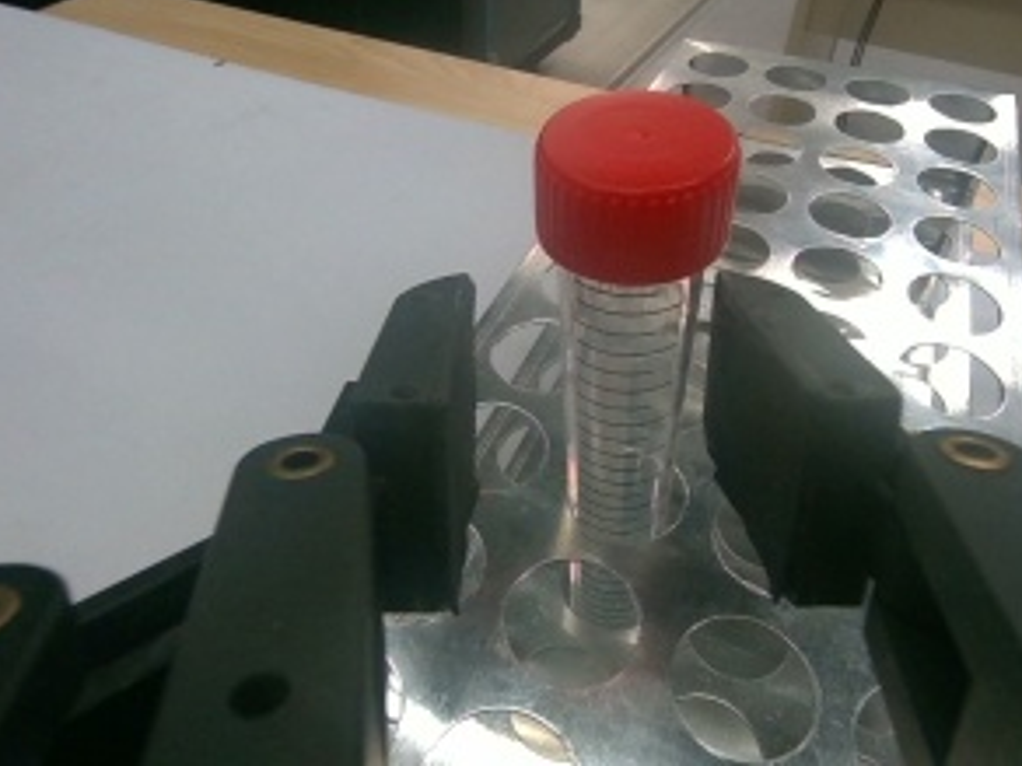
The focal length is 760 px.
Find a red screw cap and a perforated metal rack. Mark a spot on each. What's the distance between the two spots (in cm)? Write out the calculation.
Red screw cap: pixel (638, 148), depth ≈ 6.6 cm
Perforated metal rack: pixel (715, 676), depth ≈ 9.9 cm
Offset across the image ≈ 6.2 cm
Depth offset = 9.9 - 6.6 = 3.3 cm
Straight-line distance = sqrt(offset across the image^2 + depth offset^2) = sqrt(6.2^2 + 3.3^2) = 7.0 cm
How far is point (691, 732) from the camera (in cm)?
9.4
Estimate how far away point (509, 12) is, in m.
1.621
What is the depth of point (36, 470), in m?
0.209
